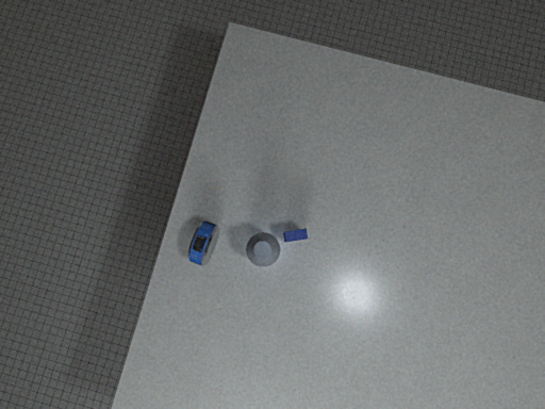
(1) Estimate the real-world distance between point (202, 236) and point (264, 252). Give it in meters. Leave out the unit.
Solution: 0.13
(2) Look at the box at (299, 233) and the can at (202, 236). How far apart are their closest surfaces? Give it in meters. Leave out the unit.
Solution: 0.13
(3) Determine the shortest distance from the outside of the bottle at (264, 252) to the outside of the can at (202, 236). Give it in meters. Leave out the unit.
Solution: 0.07
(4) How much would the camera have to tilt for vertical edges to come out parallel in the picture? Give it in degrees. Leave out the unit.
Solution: 83
